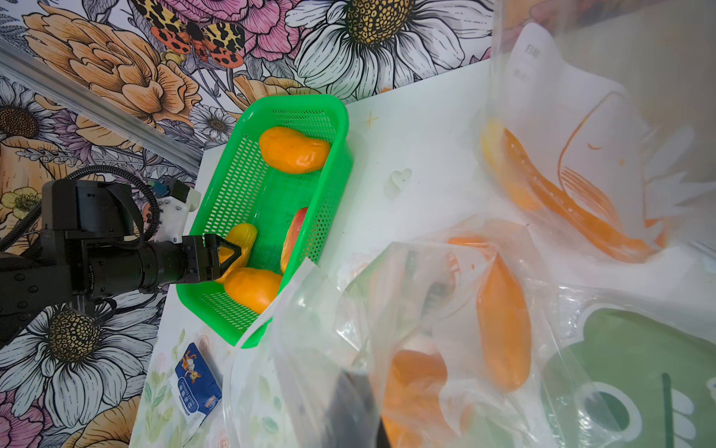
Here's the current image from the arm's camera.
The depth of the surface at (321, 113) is 40.9 cm.
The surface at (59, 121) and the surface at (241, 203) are 40.0 cm apart.
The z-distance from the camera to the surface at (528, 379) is 25.1 cm.
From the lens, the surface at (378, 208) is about 40.4 cm away.
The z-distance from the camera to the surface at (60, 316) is 49.0 cm.
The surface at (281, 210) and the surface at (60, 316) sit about 47.4 cm from each other.
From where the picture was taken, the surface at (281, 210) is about 49.6 cm away.
